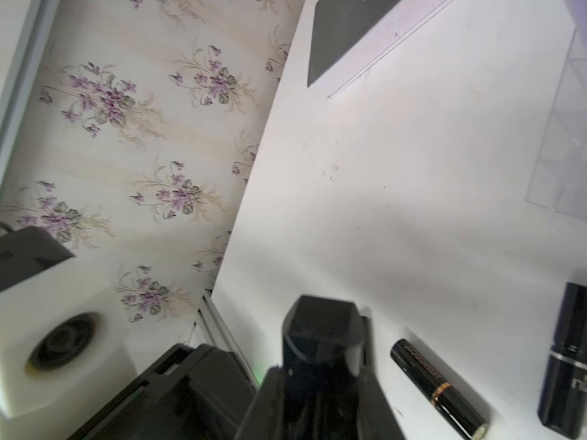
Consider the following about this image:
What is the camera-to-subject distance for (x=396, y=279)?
0.981 feet

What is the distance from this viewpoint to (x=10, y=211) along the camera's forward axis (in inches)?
22.10

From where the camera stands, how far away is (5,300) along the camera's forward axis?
0.313ft

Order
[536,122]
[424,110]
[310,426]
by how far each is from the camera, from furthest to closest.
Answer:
1. [424,110]
2. [536,122]
3. [310,426]

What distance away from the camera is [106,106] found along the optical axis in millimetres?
587

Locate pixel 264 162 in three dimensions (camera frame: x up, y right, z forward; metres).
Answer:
(0.109, -0.056, 0.626)

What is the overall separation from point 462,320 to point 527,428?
70mm

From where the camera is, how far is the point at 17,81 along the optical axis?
502mm

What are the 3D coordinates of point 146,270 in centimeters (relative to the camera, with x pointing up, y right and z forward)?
(-9.8, -30.5, 68.1)

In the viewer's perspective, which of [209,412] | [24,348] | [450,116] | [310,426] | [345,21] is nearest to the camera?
[310,426]

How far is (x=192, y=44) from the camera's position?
627 mm

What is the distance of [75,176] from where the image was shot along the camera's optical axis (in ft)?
1.94

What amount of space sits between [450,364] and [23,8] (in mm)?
733

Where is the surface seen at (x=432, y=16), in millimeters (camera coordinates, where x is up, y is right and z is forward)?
(216, 159, 336)

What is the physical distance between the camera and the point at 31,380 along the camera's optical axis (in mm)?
104

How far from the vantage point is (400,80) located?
35.6cm

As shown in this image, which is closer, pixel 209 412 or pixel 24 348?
pixel 24 348

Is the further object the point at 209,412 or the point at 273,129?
the point at 273,129

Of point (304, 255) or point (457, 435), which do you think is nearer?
point (457, 435)

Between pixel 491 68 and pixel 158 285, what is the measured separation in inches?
27.06

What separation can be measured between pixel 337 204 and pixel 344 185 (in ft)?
0.08

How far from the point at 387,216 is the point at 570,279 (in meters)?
0.16

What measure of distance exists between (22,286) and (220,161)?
622 mm
